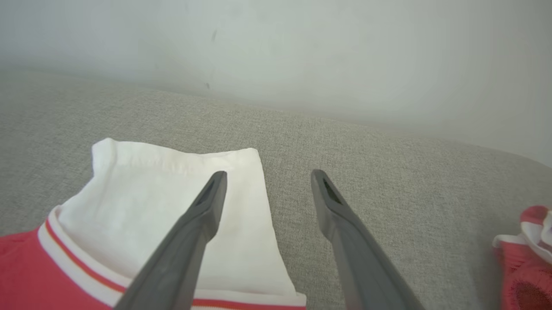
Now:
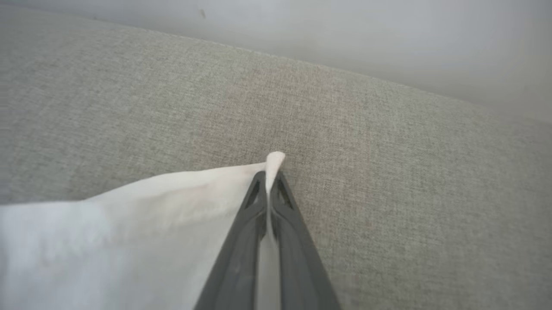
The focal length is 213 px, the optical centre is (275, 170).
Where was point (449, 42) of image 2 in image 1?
[369, 105]
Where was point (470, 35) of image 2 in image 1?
[381, 100]
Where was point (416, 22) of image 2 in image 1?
[344, 94]
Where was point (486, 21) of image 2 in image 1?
[387, 90]
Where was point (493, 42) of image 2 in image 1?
[397, 103]
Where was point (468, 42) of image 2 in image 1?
[381, 104]
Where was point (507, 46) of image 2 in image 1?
[408, 104]
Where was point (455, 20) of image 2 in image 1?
[367, 91]
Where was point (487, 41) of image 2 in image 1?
[393, 102]
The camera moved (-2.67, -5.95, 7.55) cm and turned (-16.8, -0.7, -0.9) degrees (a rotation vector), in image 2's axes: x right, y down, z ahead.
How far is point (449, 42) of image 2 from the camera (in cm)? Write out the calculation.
In image 1: (369, 105)
Lens distortion: too large to triangulate
Depth by eye ≈ 21.3 cm
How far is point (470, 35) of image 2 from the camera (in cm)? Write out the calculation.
In image 1: (381, 100)
Lens distortion: too large to triangulate
Depth by eye ≈ 20.2 cm
